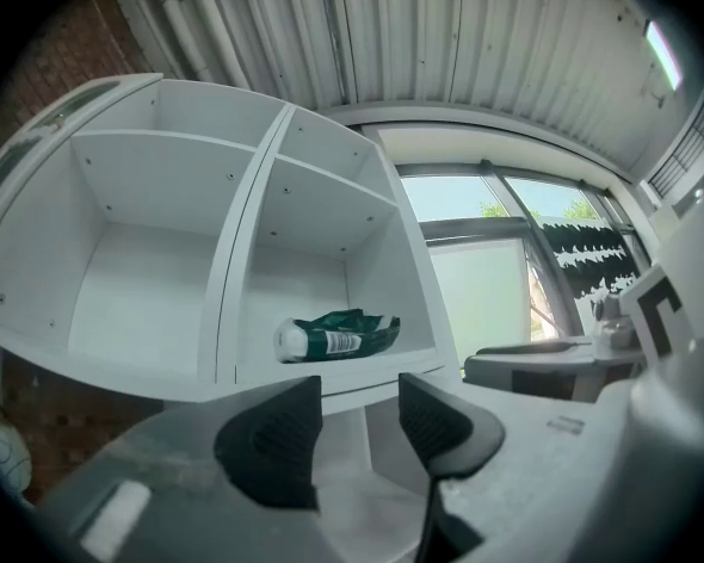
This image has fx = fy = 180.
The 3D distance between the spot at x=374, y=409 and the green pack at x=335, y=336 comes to 271 mm.
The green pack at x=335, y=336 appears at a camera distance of 189 mm.
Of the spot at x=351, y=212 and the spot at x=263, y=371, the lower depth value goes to the spot at x=263, y=371.
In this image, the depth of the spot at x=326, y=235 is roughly 419 mm.
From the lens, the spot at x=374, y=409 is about 339 mm away.
